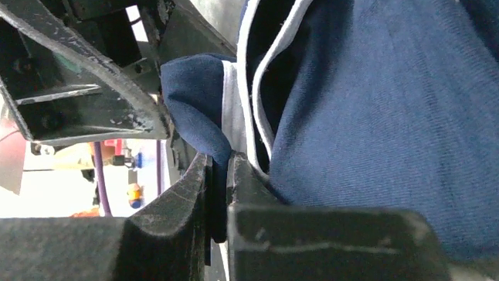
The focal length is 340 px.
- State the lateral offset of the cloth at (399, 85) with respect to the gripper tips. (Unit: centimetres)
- 4.5 cm right
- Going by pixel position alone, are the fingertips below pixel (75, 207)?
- no
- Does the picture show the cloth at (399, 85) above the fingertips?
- yes
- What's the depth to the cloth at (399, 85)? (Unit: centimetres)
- 8.2 cm
